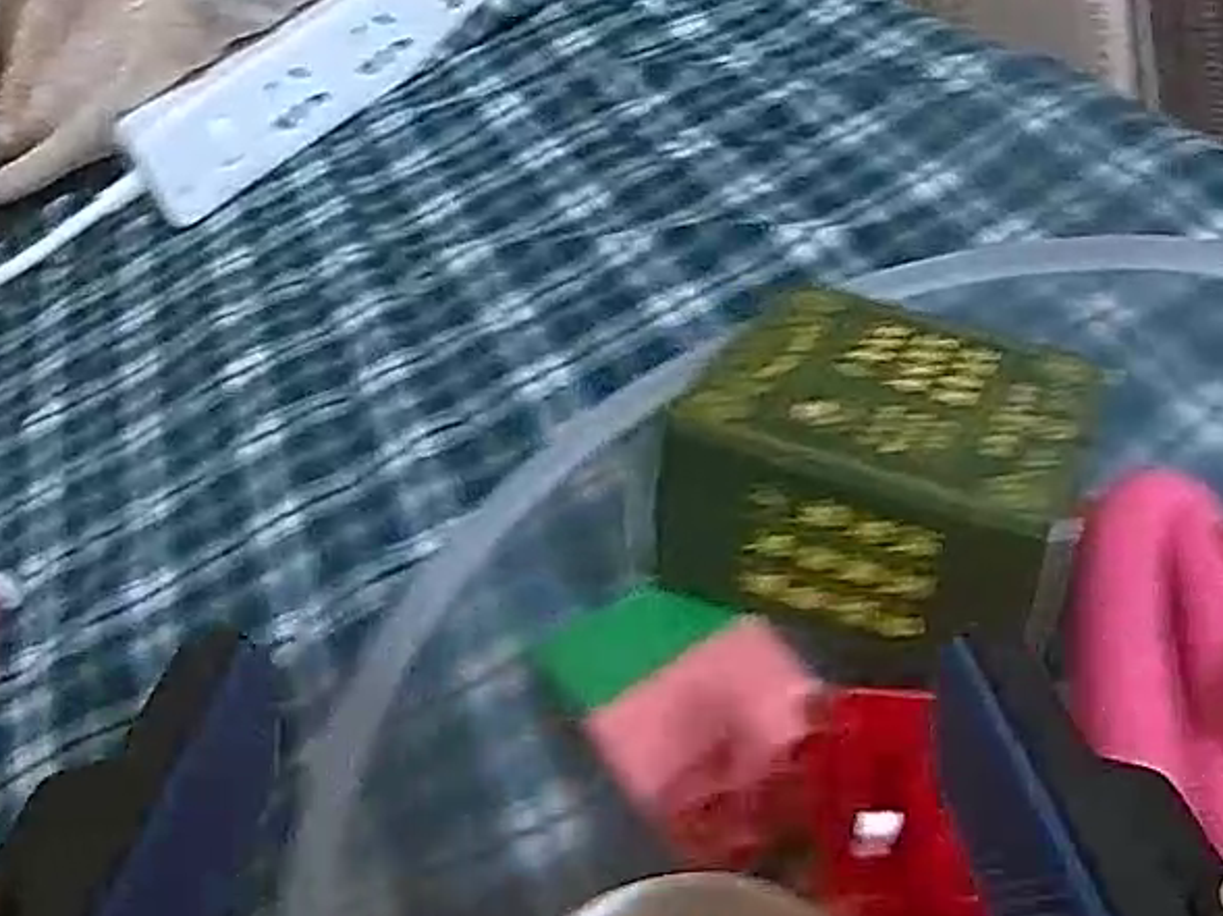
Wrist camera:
Input: To get to the white power strip @ 297,82 in this view, which way must the dark green box @ 875,476 slide, left or right?
Output: Left
Input: If the robot picked up the dark green box @ 875,476 and set it down at the white power strip @ 297,82, would the object move farther from the camera or closer to the camera?
Output: Farther
Input: To put the white power strip @ 297,82 at the dark green box @ 875,476, which way in the frame must it move? Answer with up or down.
Output: Down
Input: Is a finger opening of 100mm too small for the dark green box @ 875,476?
Output: No
